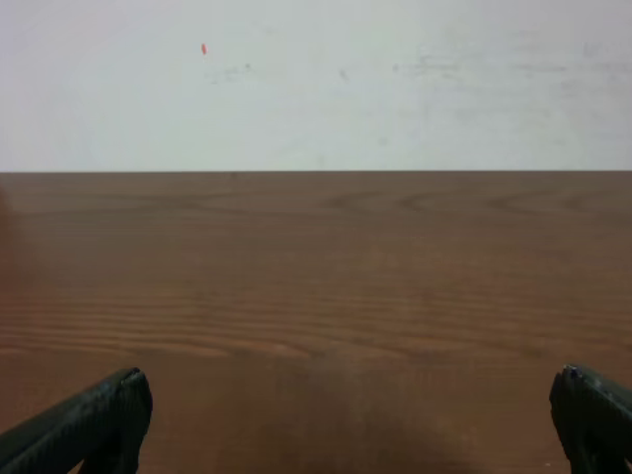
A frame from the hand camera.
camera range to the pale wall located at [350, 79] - 533 mm
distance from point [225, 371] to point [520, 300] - 250 mm
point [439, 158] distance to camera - 575 mm
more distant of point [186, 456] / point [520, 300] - Point [520, 300]
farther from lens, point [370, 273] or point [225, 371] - Point [370, 273]
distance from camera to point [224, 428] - 277 mm
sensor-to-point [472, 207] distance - 506 mm
